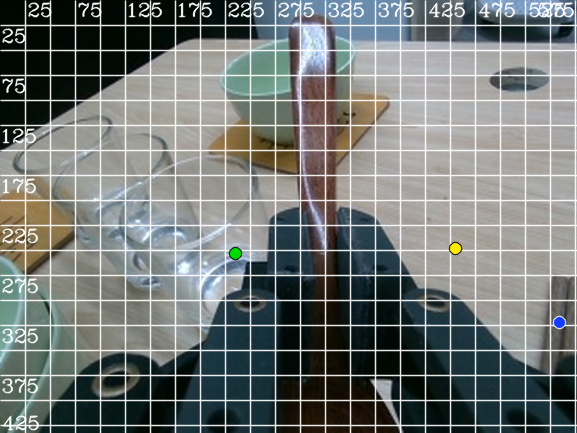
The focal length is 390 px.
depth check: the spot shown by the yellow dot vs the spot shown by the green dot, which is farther the spot shown by the yellow dot
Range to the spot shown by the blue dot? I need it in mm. 191 mm
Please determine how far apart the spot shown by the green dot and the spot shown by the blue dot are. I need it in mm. 162 mm
